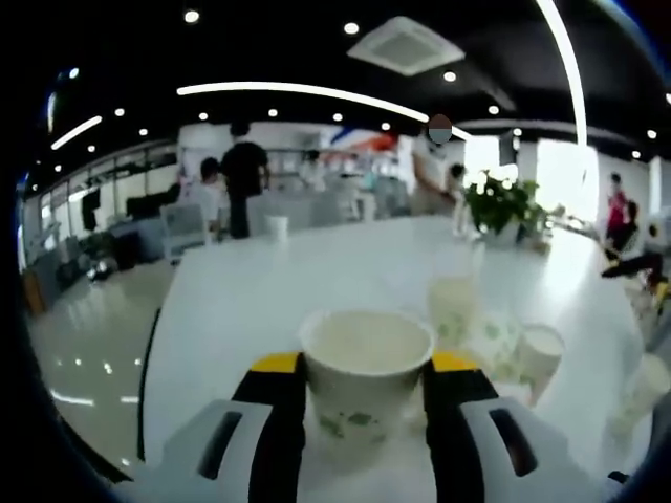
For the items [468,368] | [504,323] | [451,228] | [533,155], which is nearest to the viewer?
[468,368]

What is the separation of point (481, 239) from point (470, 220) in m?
0.09

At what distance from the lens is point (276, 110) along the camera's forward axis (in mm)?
3838

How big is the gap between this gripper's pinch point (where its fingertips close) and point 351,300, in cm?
27.2

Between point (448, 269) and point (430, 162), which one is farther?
point (430, 162)

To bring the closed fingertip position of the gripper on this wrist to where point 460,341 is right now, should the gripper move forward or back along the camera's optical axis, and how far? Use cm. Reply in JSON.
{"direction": "forward", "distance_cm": 9.6}

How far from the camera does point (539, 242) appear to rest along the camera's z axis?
659mm

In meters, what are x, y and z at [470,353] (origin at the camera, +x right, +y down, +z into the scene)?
(0.114, 0.097, 0.189)

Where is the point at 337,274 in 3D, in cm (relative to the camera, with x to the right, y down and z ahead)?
(-4.5, 3.7, 50.7)

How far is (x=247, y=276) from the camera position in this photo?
483 millimetres

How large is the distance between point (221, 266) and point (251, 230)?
0.32 meters

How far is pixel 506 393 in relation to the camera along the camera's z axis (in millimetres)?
118

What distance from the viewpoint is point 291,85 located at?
2.51 m

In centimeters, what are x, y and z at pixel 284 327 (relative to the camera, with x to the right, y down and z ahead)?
(-10.9, 10.5, 31.3)

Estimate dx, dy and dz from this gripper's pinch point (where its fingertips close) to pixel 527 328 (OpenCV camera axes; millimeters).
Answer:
(168, 18, 37)

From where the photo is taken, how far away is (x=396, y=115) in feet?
17.19

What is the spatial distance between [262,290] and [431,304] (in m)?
0.33

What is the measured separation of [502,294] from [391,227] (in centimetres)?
65.8

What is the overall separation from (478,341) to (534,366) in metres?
0.08

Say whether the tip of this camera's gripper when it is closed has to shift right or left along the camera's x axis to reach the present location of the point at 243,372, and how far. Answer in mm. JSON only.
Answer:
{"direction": "left", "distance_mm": 133}

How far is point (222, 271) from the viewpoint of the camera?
1.643ft

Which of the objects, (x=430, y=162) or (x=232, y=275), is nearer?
(x=232, y=275)

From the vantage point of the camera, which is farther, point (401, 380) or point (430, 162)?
point (430, 162)

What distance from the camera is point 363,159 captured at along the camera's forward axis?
471.5cm

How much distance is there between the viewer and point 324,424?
98mm

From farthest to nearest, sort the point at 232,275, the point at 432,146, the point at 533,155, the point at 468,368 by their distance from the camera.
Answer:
the point at 533,155 > the point at 432,146 > the point at 232,275 > the point at 468,368

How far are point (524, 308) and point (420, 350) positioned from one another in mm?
390
